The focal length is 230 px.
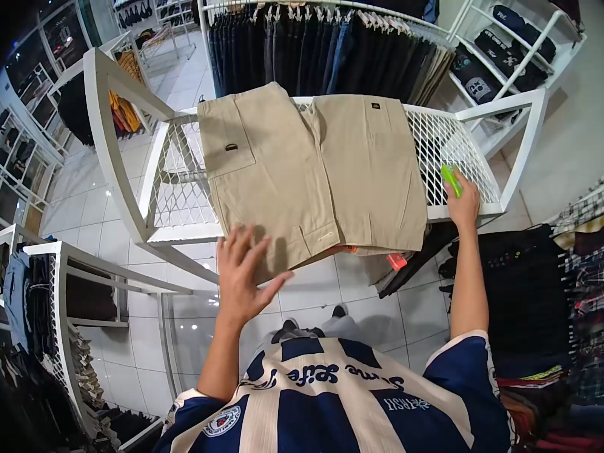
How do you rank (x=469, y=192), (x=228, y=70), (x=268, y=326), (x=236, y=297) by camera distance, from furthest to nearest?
1. (x=268, y=326)
2. (x=228, y=70)
3. (x=469, y=192)
4. (x=236, y=297)

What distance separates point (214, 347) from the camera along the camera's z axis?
35.6cm

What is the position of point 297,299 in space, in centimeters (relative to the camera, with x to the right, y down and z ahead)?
(-3.5, 47.1, 145.3)

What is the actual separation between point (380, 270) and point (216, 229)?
0.715 m

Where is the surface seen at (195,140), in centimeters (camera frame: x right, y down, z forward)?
(-27.4, -21.3, 51.7)

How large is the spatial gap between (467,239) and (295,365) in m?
0.414

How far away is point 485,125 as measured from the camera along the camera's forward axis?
48.10 inches

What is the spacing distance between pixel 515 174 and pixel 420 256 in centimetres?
42.7

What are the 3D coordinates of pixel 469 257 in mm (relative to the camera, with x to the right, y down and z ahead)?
(333, 64, 375)

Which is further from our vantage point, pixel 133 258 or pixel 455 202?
pixel 133 258

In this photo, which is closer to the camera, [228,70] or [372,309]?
[228,70]

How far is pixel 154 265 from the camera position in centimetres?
142.5

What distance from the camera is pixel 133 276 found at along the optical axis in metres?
1.353

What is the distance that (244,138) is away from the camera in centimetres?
50.7

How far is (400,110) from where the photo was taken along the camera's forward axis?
1.900 feet

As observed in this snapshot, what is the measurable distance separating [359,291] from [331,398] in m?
1.279

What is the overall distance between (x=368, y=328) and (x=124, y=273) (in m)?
1.803

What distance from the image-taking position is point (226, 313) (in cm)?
36.2

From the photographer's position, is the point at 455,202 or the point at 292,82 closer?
the point at 455,202

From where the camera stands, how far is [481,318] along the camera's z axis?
0.312 metres

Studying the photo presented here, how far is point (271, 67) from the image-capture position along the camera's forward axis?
106.6 cm

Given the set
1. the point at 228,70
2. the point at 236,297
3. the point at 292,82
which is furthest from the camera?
the point at 292,82

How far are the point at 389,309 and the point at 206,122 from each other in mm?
1463
